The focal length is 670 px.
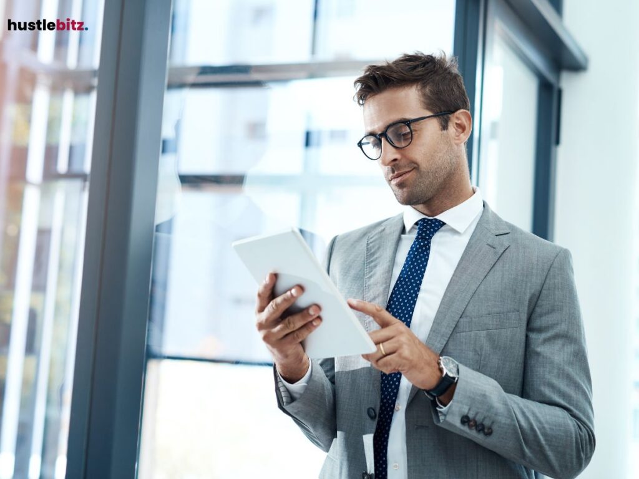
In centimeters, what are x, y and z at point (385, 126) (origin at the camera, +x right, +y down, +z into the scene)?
(15, -26, 152)

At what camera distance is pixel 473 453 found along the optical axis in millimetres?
1353

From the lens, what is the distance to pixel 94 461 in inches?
49.4

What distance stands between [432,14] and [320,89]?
601mm

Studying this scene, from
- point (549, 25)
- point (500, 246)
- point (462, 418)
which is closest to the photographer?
point (462, 418)

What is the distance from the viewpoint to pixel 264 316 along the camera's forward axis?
122cm

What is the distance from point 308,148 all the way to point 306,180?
0.29 ft

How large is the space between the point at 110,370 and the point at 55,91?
55 centimetres

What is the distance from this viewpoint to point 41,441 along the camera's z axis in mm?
1290

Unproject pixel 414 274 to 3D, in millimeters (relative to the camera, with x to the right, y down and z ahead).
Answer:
(209, 77, 1485)

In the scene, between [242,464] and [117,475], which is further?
[242,464]

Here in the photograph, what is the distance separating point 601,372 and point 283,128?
2354mm

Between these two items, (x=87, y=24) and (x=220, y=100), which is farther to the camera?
(x=220, y=100)

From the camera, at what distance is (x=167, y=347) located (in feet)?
4.82

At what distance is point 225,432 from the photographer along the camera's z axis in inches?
64.7

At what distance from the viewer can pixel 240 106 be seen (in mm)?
1664

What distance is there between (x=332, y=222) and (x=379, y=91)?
510 millimetres

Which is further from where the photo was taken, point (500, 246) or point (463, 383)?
point (500, 246)

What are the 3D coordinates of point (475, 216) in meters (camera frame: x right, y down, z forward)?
(0.37, -0.05, 1.57)

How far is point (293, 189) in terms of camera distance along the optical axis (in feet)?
5.98

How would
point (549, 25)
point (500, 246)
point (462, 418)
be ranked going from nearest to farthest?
point (462, 418) < point (500, 246) < point (549, 25)

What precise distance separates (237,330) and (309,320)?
501mm

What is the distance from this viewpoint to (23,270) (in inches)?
49.6
